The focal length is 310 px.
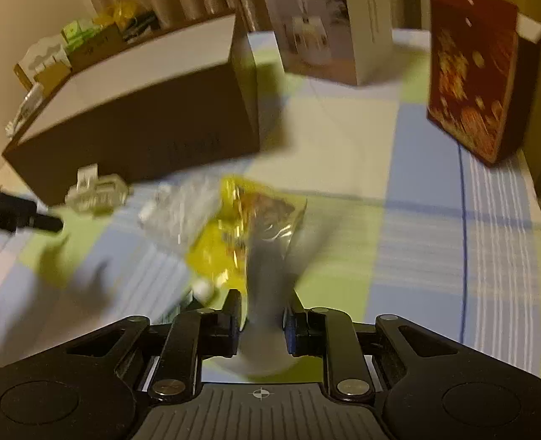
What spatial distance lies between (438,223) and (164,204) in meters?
0.254

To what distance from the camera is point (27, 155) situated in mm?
311

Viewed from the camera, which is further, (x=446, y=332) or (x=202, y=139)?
(x=202, y=139)

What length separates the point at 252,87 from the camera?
0.374 m

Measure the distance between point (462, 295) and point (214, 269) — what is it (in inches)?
7.82

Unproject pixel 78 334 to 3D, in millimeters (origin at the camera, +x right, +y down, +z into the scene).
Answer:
(-182, 109, 245)

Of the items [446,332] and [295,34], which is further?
[295,34]

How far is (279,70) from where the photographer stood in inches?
18.58

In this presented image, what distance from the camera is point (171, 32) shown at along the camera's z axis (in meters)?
0.431

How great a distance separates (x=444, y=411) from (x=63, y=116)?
601mm

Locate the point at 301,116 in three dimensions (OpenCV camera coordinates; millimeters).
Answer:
(39, -129, 375)

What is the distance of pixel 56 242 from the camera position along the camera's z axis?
1.103 feet

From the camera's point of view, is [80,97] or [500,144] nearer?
[500,144]

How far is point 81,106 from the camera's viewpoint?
1.623ft

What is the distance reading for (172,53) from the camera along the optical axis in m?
0.459

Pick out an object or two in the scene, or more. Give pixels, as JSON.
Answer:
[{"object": "white ceramic spoon", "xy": [263, 308]}]

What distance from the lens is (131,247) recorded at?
302 millimetres

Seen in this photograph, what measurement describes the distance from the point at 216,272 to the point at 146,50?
16.50 inches
